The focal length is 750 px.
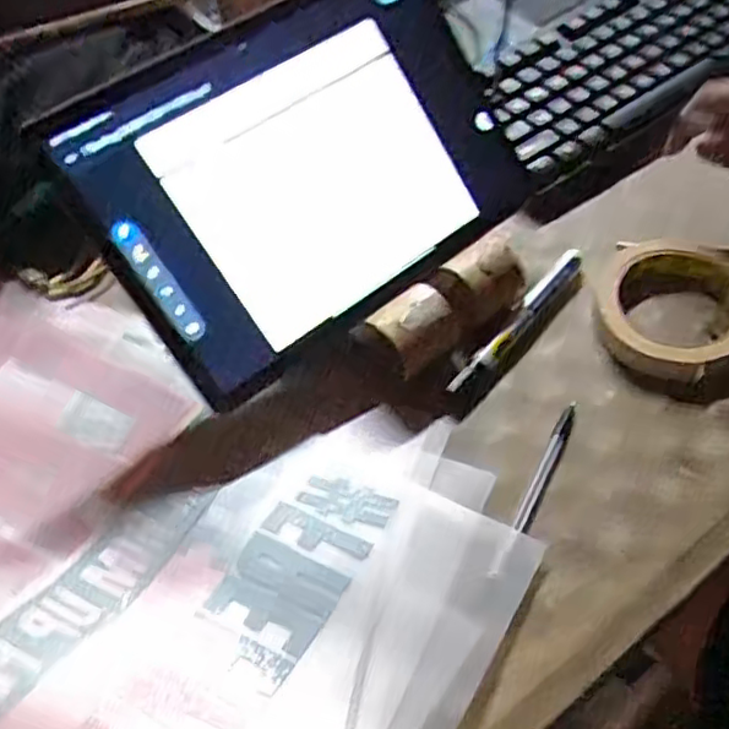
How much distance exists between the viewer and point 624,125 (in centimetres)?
55.7

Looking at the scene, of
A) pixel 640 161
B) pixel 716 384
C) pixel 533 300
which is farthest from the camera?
pixel 640 161

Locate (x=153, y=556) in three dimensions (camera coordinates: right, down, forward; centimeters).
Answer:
(-10.9, 10.1, 39.0)

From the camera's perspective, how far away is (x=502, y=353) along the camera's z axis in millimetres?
459

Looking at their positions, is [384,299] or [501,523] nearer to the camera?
[501,523]

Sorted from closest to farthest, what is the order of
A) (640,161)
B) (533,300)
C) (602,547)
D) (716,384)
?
(602,547) < (716,384) < (533,300) < (640,161)

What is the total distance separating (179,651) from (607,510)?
233 millimetres

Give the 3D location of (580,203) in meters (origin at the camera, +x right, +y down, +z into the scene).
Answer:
(0.156, -0.114, 0.553)

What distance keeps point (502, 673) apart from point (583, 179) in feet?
1.175

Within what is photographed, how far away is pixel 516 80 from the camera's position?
23.26 inches

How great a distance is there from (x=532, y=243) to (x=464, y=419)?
0.162m

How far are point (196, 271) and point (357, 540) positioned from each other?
0.539ft

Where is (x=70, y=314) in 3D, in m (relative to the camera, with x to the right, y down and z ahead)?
(-0.184, -0.029, 0.499)

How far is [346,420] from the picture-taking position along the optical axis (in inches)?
16.99

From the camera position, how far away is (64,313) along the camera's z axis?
50.0cm

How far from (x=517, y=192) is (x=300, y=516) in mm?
273

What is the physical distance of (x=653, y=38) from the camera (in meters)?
0.602

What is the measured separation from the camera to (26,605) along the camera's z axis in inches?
14.33

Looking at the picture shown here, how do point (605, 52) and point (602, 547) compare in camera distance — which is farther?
point (605, 52)

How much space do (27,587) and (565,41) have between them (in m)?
0.538

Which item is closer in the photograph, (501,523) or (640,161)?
(501,523)

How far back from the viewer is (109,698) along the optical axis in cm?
32.8

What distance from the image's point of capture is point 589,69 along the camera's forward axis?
0.585 metres
